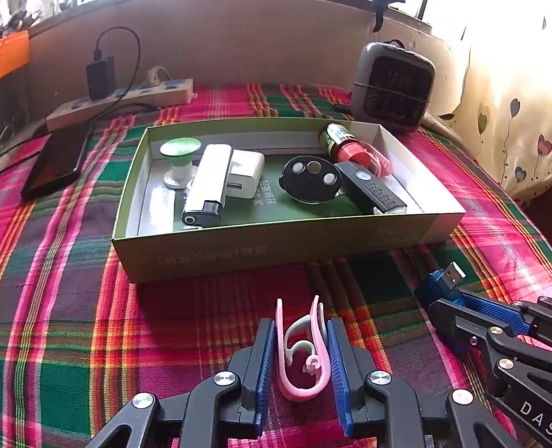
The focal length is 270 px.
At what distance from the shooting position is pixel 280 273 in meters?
0.161

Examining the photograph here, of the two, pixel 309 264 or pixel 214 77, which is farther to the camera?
pixel 214 77

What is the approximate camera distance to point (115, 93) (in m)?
0.354

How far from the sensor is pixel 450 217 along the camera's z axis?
176 millimetres

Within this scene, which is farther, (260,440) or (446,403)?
(260,440)

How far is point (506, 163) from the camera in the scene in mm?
423

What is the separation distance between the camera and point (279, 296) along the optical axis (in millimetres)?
149

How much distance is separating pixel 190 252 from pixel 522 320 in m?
0.188

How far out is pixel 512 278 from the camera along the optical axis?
0.584ft

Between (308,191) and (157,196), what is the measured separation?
0.117 meters

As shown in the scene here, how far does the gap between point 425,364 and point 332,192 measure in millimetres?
137

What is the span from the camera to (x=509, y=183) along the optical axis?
1.368 ft

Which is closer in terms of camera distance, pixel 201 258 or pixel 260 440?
pixel 260 440

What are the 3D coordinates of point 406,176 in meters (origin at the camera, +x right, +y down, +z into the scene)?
(0.127, -0.050, 0.245)

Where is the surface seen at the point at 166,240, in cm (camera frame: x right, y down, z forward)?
(-5.4, 0.7, 12.6)

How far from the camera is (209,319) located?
0.134 m

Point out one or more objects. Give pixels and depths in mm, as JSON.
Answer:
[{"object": "box", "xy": [281, 257], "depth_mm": 156}]

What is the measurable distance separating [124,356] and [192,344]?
0.127 ft
